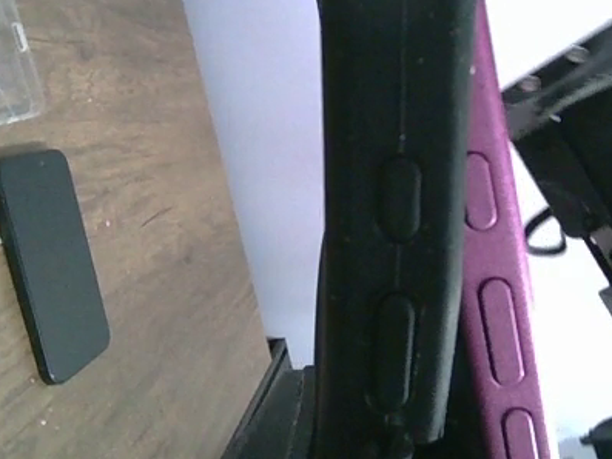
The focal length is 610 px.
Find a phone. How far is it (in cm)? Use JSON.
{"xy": [50, 262], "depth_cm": 39.1}
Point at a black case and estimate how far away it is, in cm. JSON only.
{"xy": [392, 117], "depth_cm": 5.1}
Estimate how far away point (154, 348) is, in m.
0.513
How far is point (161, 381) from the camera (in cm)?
51.5
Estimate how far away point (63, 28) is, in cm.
47.0
